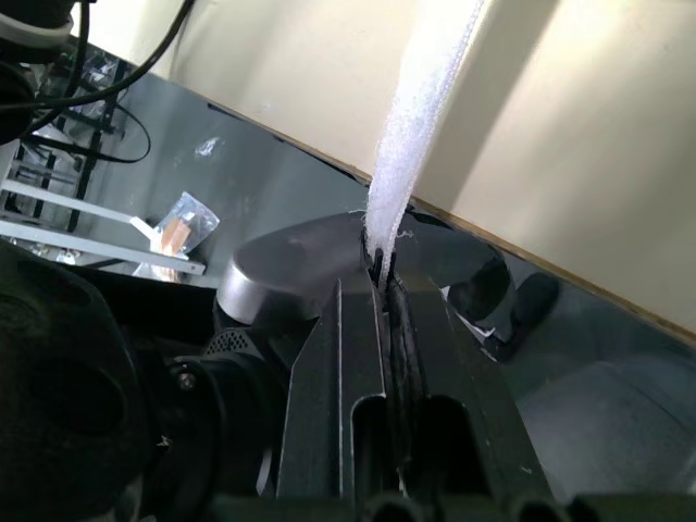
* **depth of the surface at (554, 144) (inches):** 4.2
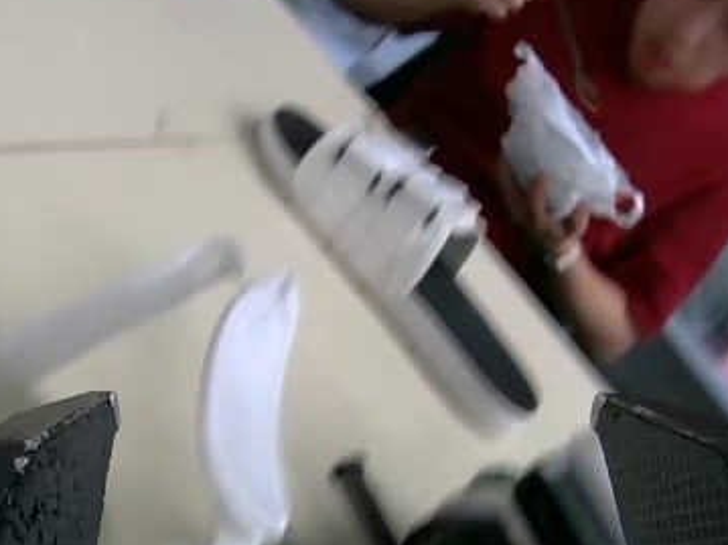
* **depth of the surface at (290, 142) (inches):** 20.9
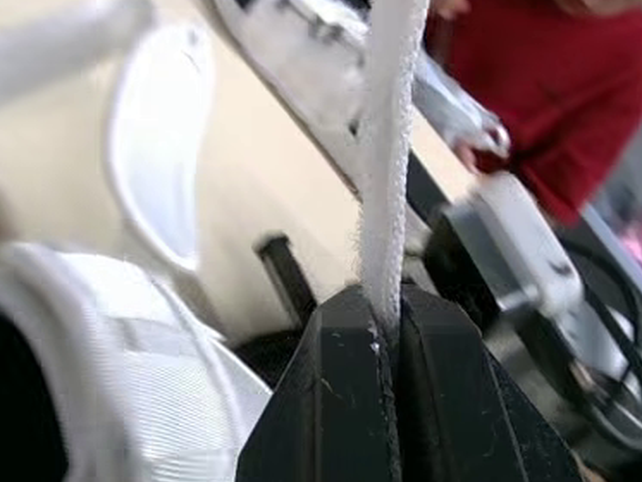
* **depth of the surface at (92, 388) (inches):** 4.6
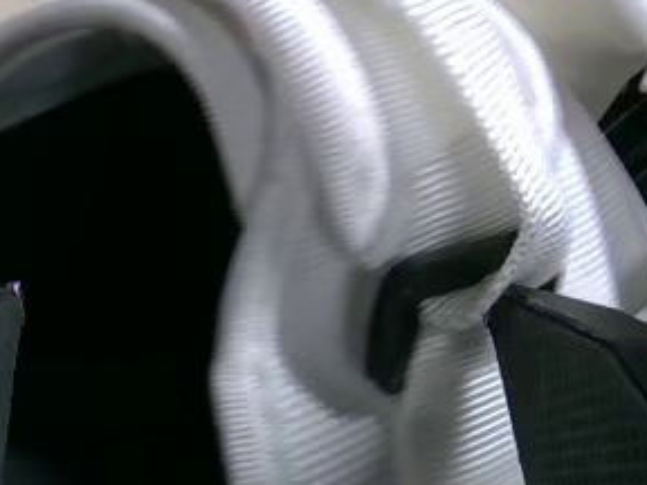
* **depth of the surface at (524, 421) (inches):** 3.9
